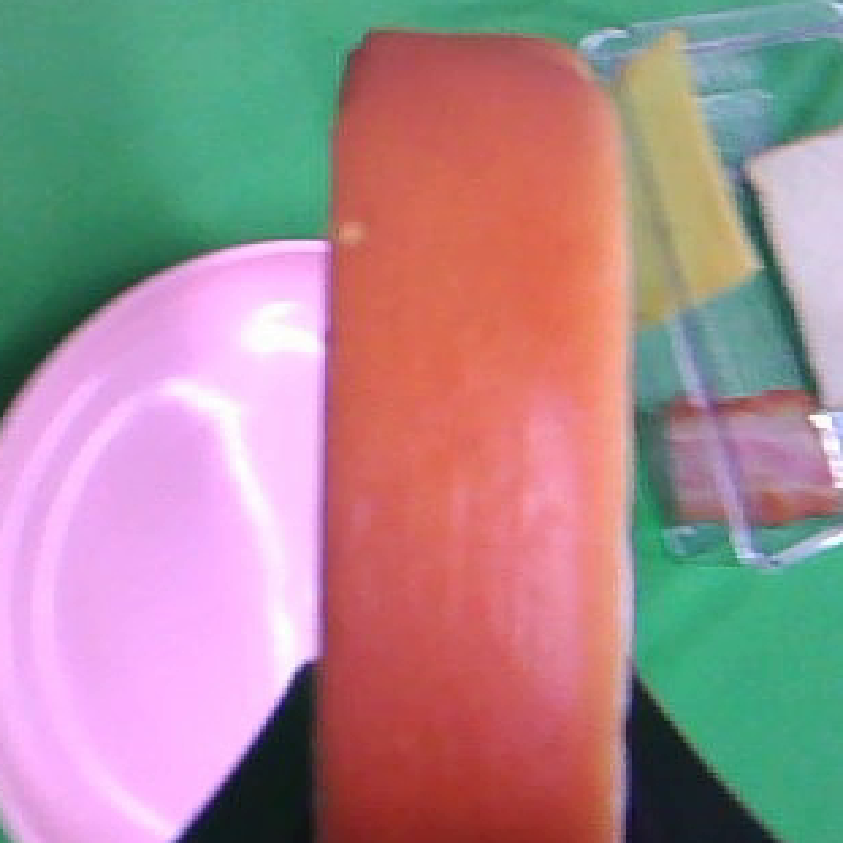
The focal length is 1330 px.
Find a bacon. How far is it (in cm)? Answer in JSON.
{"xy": [773, 448], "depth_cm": 42.9}
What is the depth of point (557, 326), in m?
0.076
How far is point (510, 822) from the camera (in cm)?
7.6
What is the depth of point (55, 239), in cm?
39.2
